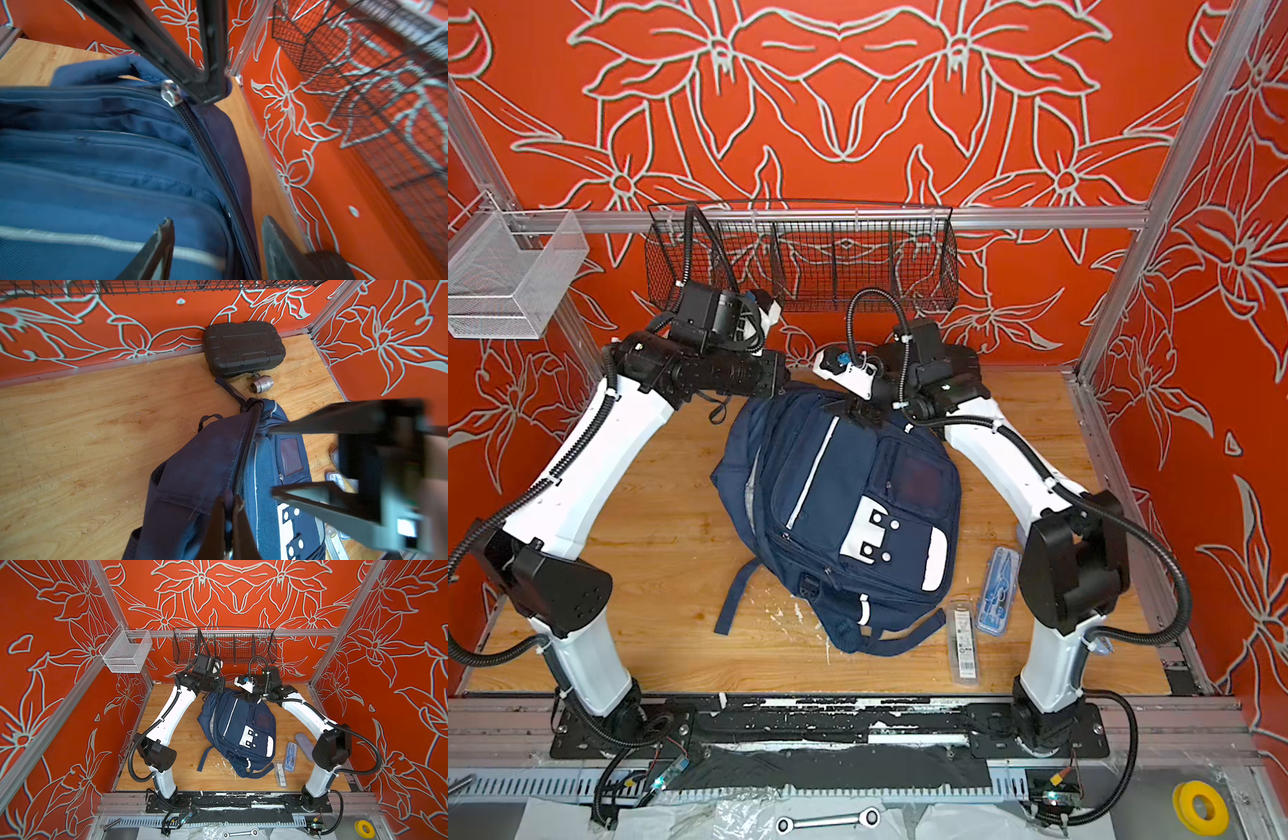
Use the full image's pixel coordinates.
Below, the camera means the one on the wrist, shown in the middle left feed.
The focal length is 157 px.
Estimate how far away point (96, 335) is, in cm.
35.7
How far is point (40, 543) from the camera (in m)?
0.287
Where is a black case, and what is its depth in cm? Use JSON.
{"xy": [242, 348], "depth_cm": 45.5}
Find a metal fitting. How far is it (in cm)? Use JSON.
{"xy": [262, 384], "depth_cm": 47.0}
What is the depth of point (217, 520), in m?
0.073
